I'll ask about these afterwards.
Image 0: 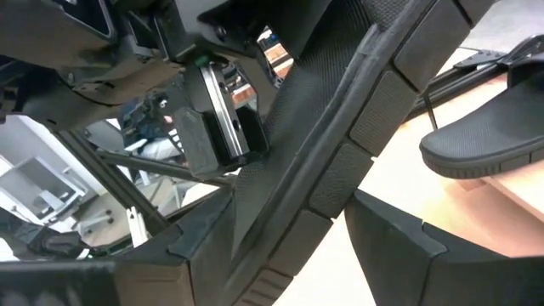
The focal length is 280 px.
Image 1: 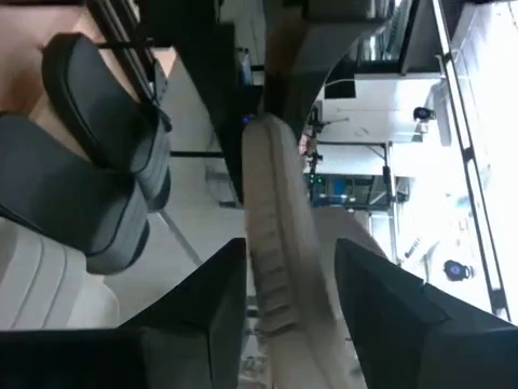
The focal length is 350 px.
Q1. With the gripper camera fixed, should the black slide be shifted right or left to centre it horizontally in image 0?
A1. left

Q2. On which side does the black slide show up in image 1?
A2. left

